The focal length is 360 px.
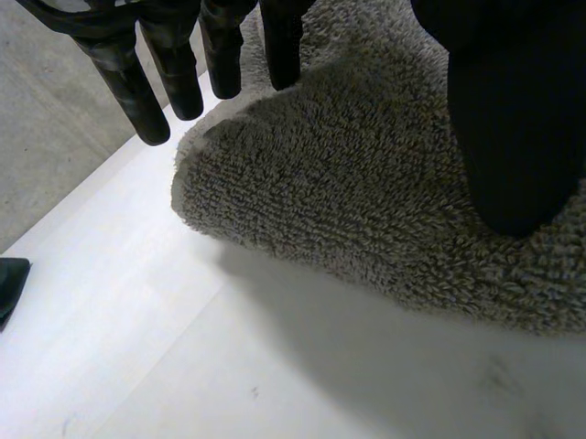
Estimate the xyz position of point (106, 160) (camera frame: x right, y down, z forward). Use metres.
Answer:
(-0.325, -0.108, 0.621)

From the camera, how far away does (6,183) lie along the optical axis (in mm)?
548

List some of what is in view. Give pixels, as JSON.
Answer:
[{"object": "towel", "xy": [366, 202]}]

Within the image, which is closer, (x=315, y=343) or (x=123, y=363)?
(x=315, y=343)

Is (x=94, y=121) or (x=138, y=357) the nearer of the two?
(x=138, y=357)

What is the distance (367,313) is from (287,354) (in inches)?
1.28

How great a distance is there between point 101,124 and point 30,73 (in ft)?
0.375

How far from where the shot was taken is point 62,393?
0.616 feet

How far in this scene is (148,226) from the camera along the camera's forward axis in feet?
0.918

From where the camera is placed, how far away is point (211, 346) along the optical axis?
0.505 ft

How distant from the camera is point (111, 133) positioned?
618 mm

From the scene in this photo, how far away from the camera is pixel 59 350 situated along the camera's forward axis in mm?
221

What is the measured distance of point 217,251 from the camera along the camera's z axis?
202 mm

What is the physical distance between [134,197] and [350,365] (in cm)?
30.3

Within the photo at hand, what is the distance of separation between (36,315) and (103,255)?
2.68 inches

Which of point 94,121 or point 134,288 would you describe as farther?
point 94,121

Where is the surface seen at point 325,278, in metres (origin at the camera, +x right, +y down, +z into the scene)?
(0.013, 0.023, 0.146)

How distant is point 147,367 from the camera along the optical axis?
0.166 m
